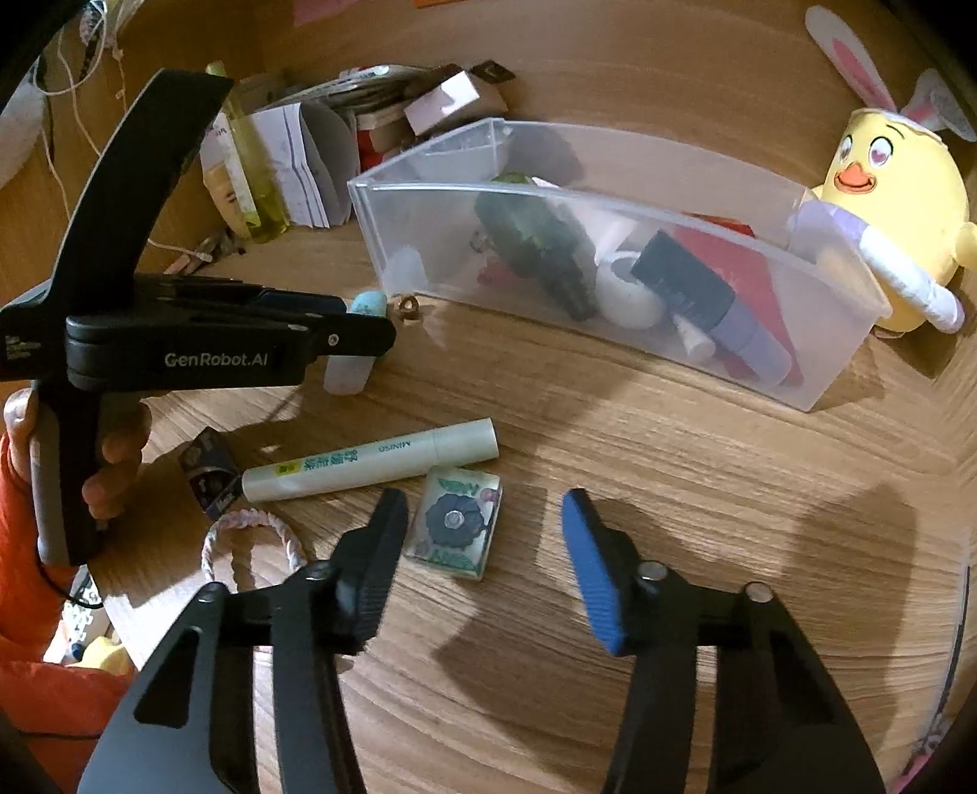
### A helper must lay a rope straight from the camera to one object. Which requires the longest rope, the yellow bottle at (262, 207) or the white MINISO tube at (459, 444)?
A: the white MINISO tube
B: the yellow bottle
B

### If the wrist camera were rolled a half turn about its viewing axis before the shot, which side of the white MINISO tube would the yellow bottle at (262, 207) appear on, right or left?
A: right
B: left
A

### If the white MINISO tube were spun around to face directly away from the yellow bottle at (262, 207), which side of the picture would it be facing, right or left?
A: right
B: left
A

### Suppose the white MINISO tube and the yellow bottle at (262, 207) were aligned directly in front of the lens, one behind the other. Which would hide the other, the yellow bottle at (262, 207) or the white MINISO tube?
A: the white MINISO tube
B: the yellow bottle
A

